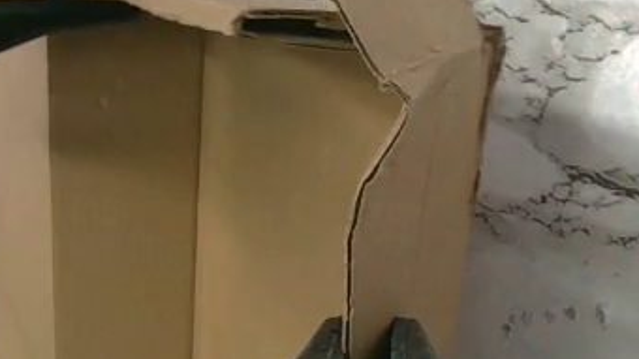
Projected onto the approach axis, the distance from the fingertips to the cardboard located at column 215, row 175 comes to 13.4 cm.
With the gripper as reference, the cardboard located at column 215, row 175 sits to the left.
